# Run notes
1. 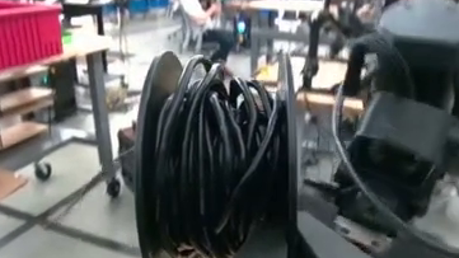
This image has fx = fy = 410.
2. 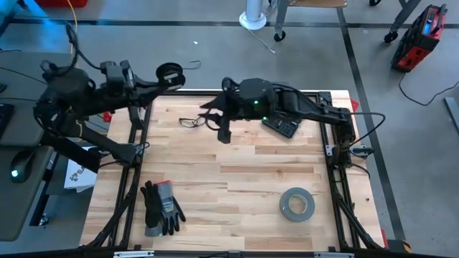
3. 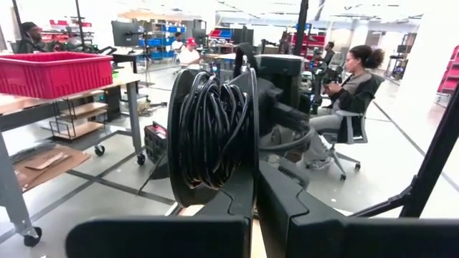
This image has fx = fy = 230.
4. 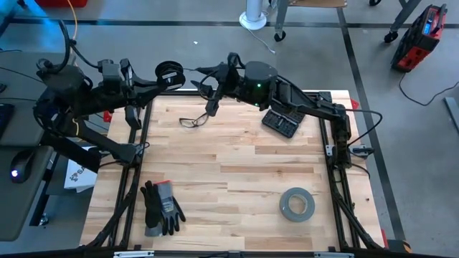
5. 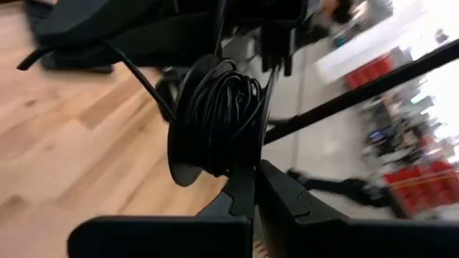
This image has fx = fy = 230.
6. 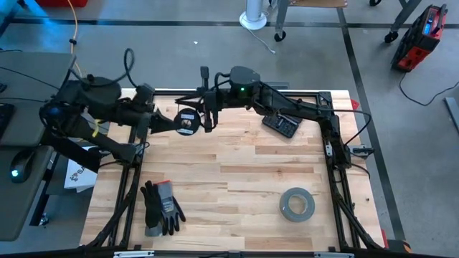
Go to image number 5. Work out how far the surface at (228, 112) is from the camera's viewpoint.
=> Somewhere near 11.1 centimeters.
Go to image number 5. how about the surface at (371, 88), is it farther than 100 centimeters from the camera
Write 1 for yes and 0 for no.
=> 0
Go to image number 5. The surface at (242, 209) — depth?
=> Approximately 6.2 centimeters.
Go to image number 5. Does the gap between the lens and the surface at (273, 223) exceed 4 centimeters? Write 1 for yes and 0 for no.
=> 1
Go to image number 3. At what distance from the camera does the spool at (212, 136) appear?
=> About 11.1 centimeters from the camera.
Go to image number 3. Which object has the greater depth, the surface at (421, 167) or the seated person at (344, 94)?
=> I think the seated person at (344, 94).
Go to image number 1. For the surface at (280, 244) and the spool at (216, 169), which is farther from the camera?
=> That would be the spool at (216, 169).
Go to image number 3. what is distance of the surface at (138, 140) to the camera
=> Approximately 253.7 centimeters.
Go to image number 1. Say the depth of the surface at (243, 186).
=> The surface at (243, 186) sits about 10.9 centimeters away.
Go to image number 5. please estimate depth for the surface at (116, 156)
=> It's 55.3 centimeters away.
